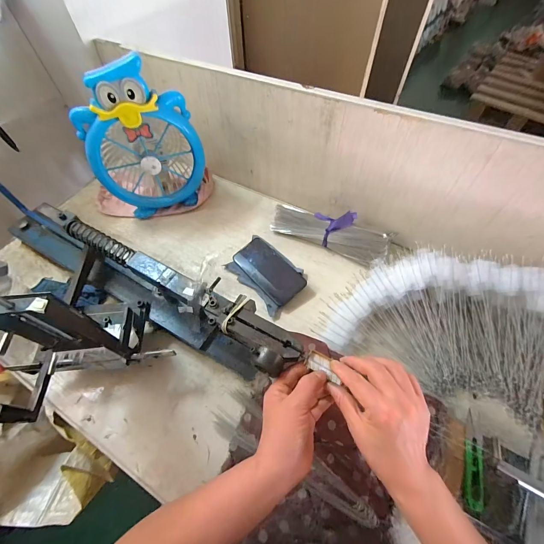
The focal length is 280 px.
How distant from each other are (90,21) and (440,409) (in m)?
1.031

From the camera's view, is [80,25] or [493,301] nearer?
[493,301]

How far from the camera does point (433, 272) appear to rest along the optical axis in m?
0.483

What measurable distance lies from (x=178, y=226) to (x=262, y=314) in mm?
314

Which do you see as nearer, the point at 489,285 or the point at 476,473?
the point at 476,473

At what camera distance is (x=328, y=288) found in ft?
1.885

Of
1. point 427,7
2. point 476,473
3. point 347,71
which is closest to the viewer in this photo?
point 476,473

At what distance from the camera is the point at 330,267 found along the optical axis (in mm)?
605

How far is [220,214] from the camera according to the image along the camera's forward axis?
690 mm

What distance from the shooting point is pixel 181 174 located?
27.96 inches

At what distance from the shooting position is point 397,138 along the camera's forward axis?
1.522ft

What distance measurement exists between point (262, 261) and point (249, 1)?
1.364 meters

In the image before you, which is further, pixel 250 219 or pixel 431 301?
pixel 250 219

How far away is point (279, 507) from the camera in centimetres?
38.2

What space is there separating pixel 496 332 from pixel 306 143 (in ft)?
1.602

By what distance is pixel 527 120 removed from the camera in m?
1.990

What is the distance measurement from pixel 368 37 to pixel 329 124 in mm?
805

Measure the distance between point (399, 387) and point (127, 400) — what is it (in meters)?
0.433

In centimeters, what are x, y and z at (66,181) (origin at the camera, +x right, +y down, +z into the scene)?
(-76.6, -33.8, 103.4)

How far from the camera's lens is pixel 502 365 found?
46.0cm

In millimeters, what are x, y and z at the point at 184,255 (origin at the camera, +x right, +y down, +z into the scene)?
(-197, -38, 627)

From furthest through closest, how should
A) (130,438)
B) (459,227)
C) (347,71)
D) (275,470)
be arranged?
(347,71) > (459,227) > (130,438) > (275,470)

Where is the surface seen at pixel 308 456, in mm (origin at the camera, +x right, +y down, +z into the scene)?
(40, 201, 301)
